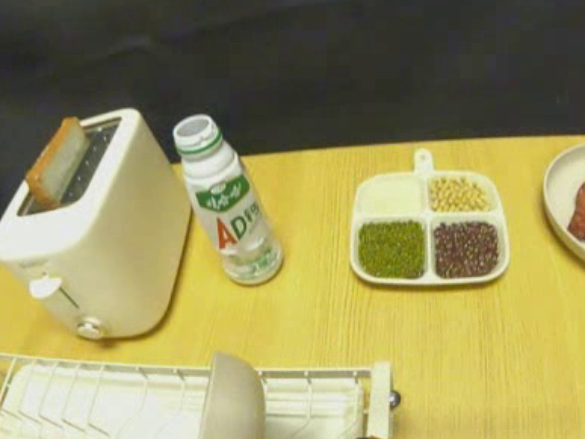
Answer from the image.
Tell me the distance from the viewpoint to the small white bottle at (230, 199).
It's roughly 40.6 centimeters from the lens.
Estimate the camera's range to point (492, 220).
Roughly 48.1 centimeters from the viewpoint.
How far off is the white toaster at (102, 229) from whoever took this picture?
Somewhere near 38.0 centimeters.
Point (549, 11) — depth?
It's 58.3 centimeters away.
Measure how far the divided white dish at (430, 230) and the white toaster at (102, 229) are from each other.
30.9 centimeters
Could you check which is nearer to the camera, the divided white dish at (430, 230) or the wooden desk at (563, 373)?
The wooden desk is the nearer one.
